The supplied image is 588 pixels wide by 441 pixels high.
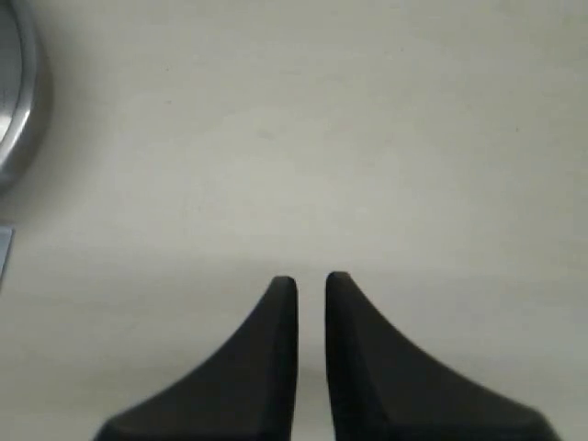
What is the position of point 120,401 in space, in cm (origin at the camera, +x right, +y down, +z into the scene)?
(-9.6, 11.0, 25.5)

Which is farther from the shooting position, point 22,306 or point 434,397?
point 22,306

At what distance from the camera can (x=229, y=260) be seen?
265 mm

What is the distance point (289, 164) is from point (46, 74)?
152 millimetres

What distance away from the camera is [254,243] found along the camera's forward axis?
267 mm

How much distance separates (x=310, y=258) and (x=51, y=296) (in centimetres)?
14.8

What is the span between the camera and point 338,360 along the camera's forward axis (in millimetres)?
94

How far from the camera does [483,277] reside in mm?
274

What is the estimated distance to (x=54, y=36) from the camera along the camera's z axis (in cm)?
27.0

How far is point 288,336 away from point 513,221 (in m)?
0.233

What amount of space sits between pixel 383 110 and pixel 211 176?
11.2 centimetres

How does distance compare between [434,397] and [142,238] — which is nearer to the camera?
[434,397]

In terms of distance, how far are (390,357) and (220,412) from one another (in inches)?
1.20

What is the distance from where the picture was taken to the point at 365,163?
275 millimetres

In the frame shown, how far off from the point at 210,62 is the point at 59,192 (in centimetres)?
11.6

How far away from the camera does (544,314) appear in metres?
0.274

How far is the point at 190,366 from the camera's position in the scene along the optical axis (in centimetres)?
25.9

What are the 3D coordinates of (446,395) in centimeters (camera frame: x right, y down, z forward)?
(2.1, 2.6, 6.1)

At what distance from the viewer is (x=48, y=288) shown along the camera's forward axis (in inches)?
10.15

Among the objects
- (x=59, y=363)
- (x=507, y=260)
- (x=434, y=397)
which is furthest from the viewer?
(x=507, y=260)

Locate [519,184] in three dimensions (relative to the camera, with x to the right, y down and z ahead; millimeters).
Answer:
(139, -11, 280)

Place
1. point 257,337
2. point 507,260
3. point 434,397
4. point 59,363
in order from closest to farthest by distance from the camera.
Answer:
point 434,397, point 257,337, point 59,363, point 507,260
